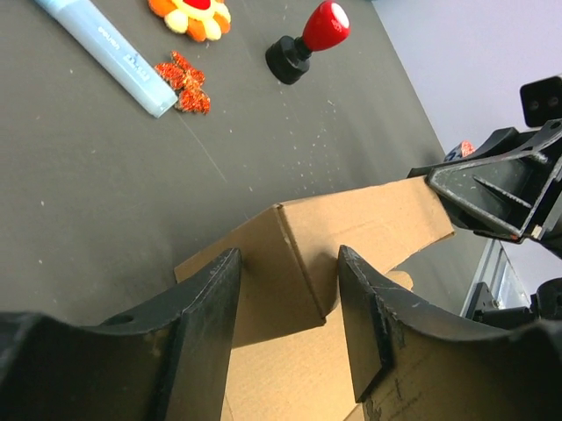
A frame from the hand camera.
Along the camera's viewing axis, the spot at pixel (x=135, y=71) is 20.3 cm out.
Given the spot at pixel (x=456, y=63) and the spot at pixel (x=305, y=211), the farther one from the lens is the spot at pixel (x=456, y=63).
Between the spot at pixel (x=1, y=242) and the spot at pixel (x=359, y=261), the one lying at greater depth is the spot at pixel (x=1, y=242).
The real-world distance between the spot at pixel (x=135, y=71) and the spot at pixel (x=1, y=242) is approximately 11.7 cm.
